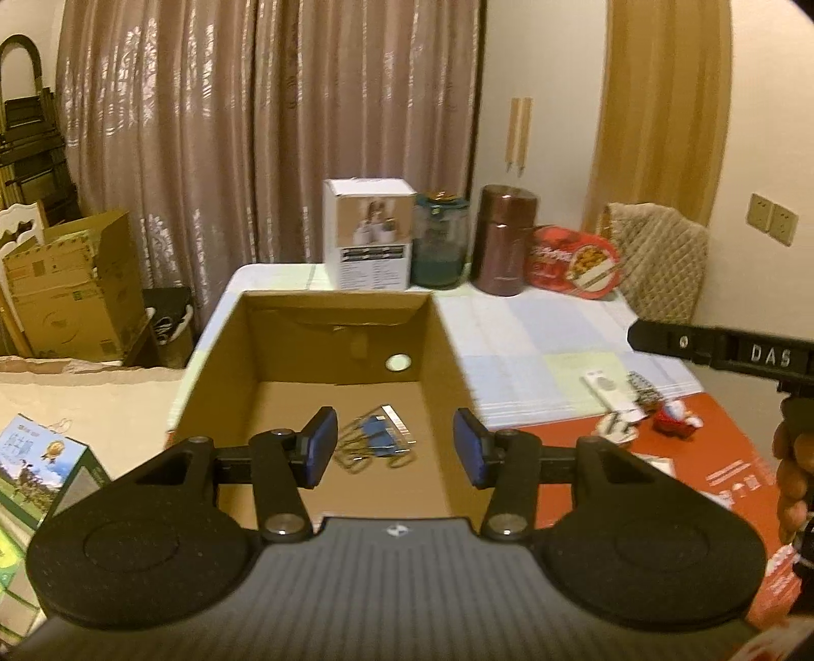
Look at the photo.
Query: Pick the nearer of the brown cardboard box near (75, 288) and the brown canister.
Result: the brown canister
Query: Please work out how wide the brown canister is. Report lengths in cm. Roughly is fine. Say it as you would aloud.
Result: ten centimetres
